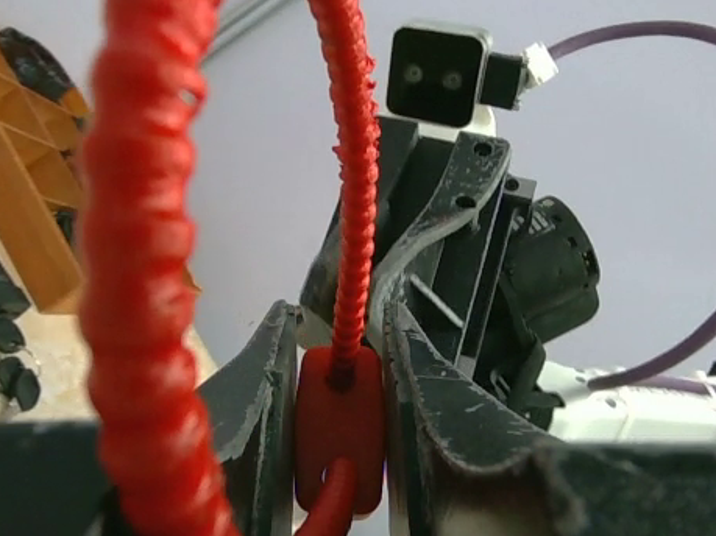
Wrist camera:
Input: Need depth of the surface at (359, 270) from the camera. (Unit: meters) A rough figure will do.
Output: 0.11 m
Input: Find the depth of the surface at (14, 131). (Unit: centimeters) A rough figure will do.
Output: 56 cm
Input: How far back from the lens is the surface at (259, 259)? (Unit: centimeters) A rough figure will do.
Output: 85 cm
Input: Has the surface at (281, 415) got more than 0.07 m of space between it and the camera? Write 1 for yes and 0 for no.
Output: 1
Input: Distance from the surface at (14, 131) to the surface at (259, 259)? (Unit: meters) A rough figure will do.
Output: 0.37 m
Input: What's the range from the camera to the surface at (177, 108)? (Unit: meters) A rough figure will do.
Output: 0.04 m
